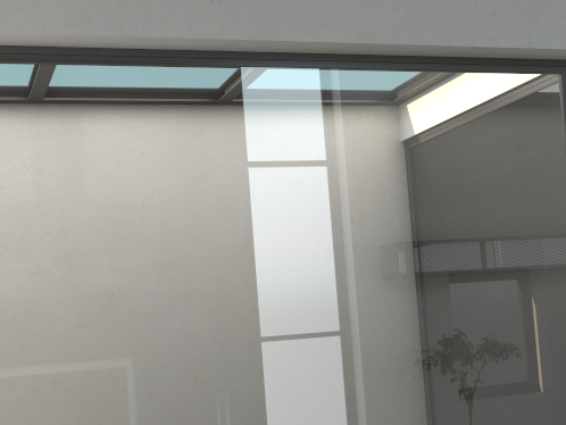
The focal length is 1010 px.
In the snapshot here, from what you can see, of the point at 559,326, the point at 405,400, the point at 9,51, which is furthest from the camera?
the point at 559,326

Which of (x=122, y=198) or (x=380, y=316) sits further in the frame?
(x=380, y=316)

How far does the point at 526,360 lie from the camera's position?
13.8 ft

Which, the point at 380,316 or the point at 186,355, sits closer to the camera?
the point at 186,355

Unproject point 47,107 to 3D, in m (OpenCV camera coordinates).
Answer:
(-0.85, -0.38, 3.73)

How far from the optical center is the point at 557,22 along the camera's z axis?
169 inches

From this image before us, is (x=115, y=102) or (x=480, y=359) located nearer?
(x=115, y=102)

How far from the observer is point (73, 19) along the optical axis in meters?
3.65

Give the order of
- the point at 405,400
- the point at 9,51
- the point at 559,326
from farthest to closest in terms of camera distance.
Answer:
the point at 559,326
the point at 405,400
the point at 9,51

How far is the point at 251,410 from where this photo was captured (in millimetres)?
3811

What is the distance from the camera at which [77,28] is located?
365cm

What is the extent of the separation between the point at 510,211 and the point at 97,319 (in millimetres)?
1802

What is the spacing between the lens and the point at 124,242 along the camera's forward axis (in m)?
3.75

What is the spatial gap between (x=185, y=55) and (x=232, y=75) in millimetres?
195

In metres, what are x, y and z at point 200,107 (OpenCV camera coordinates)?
(-0.31, -0.40, 3.91)

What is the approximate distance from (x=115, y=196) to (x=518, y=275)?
68.1 inches

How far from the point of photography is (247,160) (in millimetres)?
3944

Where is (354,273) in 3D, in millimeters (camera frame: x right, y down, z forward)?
(285, 244, 4018)

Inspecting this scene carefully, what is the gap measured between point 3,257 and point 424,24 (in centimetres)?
187

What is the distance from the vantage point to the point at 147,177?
3810 mm

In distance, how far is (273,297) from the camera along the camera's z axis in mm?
3900

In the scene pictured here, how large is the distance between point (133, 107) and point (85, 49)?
0.88ft

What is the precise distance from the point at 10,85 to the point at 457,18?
5.84 feet
